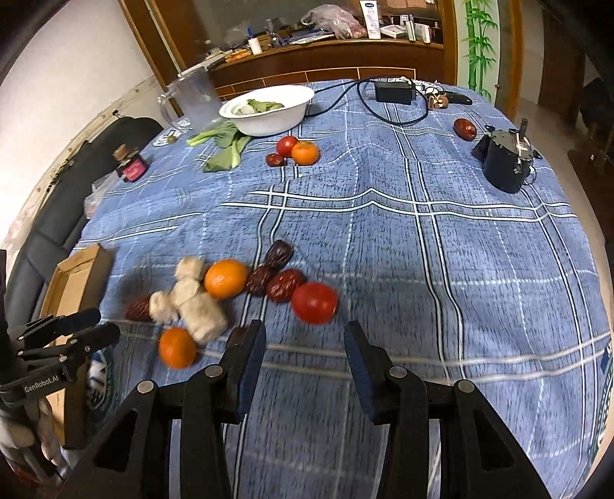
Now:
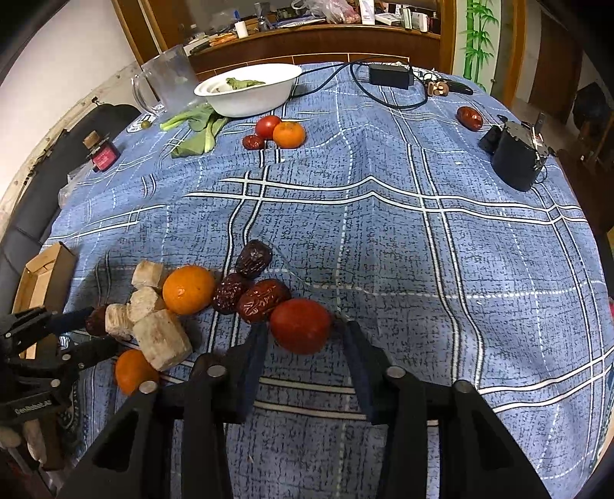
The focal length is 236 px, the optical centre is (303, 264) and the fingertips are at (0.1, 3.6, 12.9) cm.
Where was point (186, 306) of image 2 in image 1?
[225, 289]
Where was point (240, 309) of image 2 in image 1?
[268, 292]
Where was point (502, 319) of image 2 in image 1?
[484, 302]
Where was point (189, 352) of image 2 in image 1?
[226, 327]
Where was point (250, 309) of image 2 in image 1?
[276, 291]
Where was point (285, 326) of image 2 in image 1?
[303, 300]
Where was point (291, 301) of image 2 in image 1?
[307, 285]
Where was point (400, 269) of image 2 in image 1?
[394, 261]
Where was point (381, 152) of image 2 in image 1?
[381, 167]
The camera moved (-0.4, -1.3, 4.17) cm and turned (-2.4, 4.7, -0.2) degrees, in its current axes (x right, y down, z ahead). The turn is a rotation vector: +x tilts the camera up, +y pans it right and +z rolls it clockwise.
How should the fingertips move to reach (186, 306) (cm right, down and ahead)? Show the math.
In image 1: (225, 289)
Lens distortion: noticeable, but triangulation still works here
With the camera's turn undone = (225, 289) rotated by (2.4, -4.7, 0.2) degrees = (203, 279)
Disparity in y = 279 − 306 = -27 px
Pixels from centre = 279 − 264 = 15 px
Depth = (focal length × move down − pixels from centre × move ahead) ÷ disparity = (236 × (-1.3) − 15 × 4.17) ÷ (-27) = (-306.8 − 62.55) ÷ (-27) = -369.35 ÷ (-27) = 13.7 cm
Right of the camera ≈ -7.5 cm
Down from the camera ≈ 2.7 cm
Offset = (right, down, depth) − fingertips = (-7.5, 2.7, 13.7) − (0.1, 3.6, 12.9) = (-7.6, -0.9, 0.8) cm
Would the fingertips close on that exact spot? no
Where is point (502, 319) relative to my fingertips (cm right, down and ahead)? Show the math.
In image 1: (484, 302)
Lens distortion: too large to triangulate
Estimated depth ≈ 11.1 cm
Right of the camera ≈ 13.2 cm
Down from the camera ≈ 3.6 cm
Offset = (right, down, depth) − fingertips = (13.2, 3.6, 11.1) − (0.1, 3.6, 12.9) = (13.1, 0.0, -1.8) cm
Would the fingertips close on that exact spot? no
